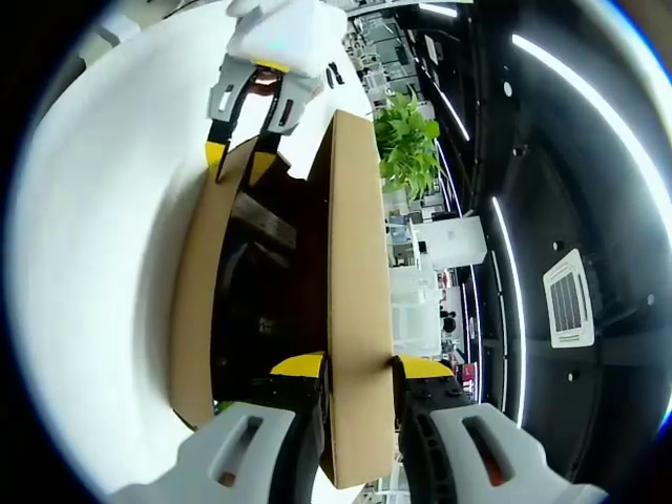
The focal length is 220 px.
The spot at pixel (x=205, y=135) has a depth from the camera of 21.3 centimetres.
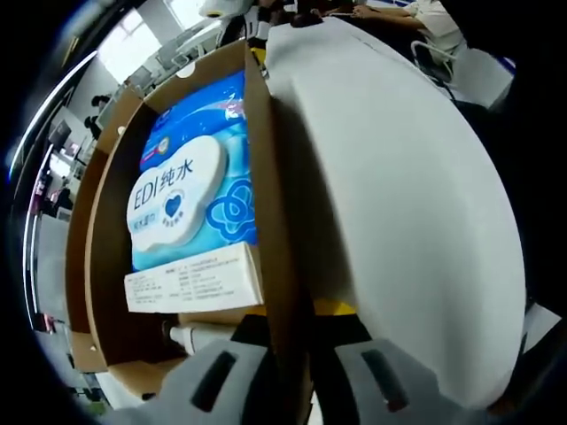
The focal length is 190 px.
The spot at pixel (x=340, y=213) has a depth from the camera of 14.2 centimetres.
